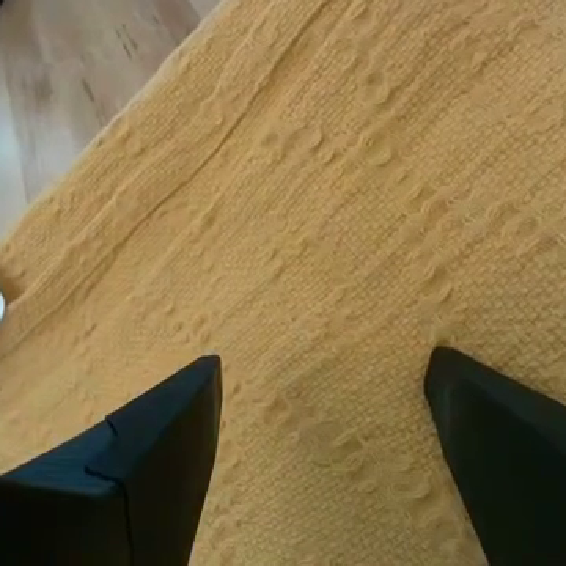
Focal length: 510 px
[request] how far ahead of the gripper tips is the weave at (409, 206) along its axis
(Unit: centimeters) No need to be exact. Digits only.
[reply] 3
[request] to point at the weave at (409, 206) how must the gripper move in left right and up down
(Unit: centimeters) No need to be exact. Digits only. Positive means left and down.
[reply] [-2, -3]
